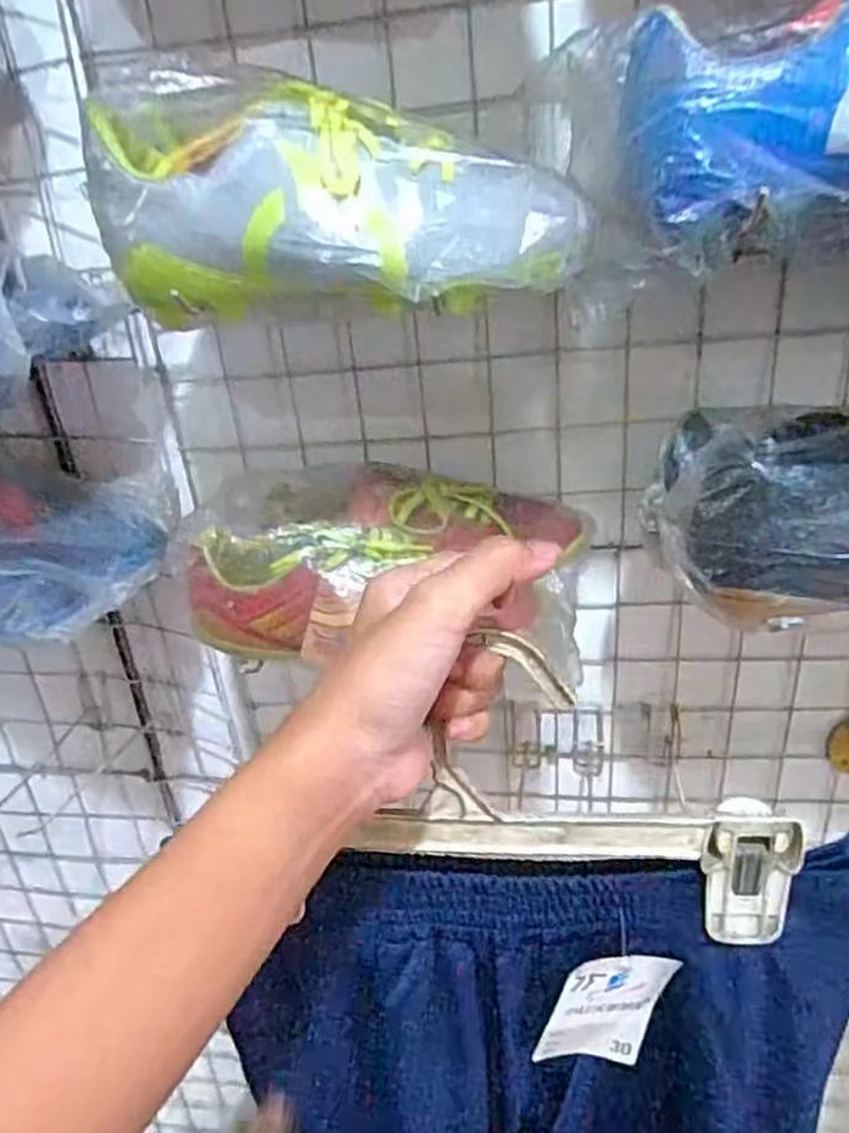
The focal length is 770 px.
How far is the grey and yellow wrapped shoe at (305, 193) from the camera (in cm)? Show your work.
Edges: (101, 234), (585, 199)
Real size parallel to the image plane ≈ 23.1 cm
Apparent size = √((585 − 101)² + (234 − 199)²) = 485 px
Distance = focal length × real size / apparent size = 770 × 23.1 / 485 = 36.7 cm
